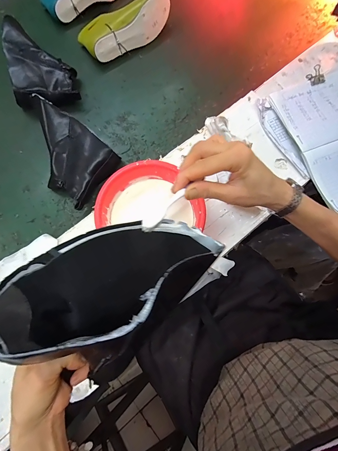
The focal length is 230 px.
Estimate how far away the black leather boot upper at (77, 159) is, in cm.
51.3
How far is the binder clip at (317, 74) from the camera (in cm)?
53.6
